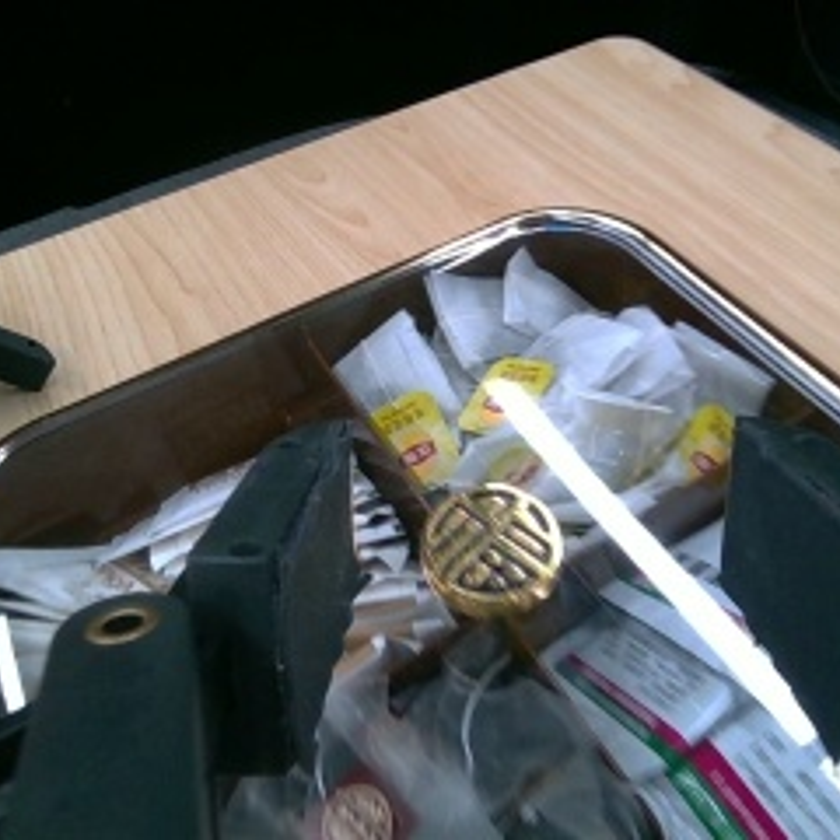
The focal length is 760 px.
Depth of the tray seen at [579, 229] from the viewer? 29 cm
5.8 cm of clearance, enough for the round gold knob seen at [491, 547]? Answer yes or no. yes
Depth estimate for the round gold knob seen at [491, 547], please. 18 cm
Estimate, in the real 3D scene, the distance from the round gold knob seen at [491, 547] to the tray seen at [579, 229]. 16 cm
